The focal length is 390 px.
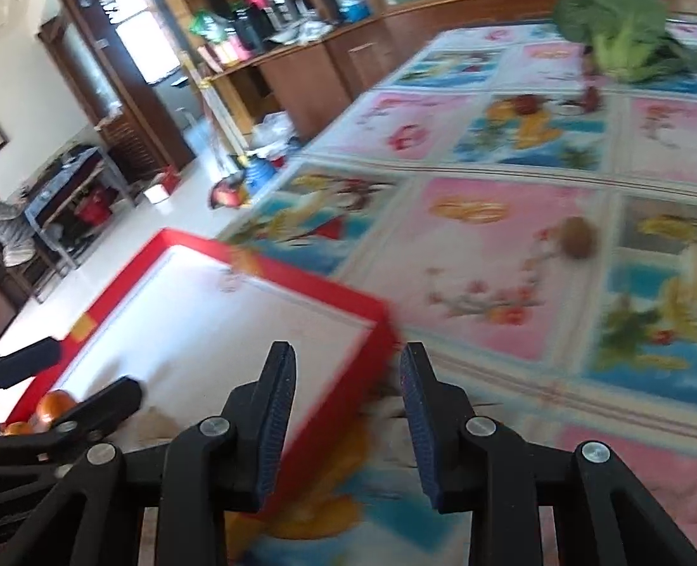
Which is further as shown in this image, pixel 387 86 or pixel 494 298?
pixel 387 86

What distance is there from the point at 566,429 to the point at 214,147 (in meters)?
2.446

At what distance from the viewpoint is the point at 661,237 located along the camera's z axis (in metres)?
0.162

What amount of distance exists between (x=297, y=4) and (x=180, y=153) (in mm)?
2283

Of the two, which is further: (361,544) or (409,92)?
(409,92)

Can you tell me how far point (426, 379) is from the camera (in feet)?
0.328

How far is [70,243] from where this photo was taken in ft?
9.901

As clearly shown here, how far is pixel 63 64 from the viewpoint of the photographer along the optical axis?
3046 mm

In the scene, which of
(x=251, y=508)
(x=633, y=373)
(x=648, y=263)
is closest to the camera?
(x=251, y=508)

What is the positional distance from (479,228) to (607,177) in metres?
0.097

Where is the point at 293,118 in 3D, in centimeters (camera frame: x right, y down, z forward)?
(-24.7, -73.5, 163.2)

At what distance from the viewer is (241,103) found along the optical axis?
1854 millimetres

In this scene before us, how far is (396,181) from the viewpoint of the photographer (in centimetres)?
30.0

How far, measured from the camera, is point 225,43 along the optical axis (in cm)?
150.7

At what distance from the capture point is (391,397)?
0.179 meters

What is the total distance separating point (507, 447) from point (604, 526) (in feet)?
0.092

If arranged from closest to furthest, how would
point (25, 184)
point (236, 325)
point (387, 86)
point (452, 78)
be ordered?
point (236, 325)
point (452, 78)
point (387, 86)
point (25, 184)

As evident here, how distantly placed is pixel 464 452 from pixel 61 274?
12.776 feet

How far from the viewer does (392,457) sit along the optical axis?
0.158 m

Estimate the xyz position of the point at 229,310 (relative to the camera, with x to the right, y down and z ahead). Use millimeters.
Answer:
(-80, 19, 254)

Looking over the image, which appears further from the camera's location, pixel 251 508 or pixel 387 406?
pixel 387 406

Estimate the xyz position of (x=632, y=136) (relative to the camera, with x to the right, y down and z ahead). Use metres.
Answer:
(0.214, -0.104, 0.220)

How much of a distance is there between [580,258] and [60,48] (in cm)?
512.6
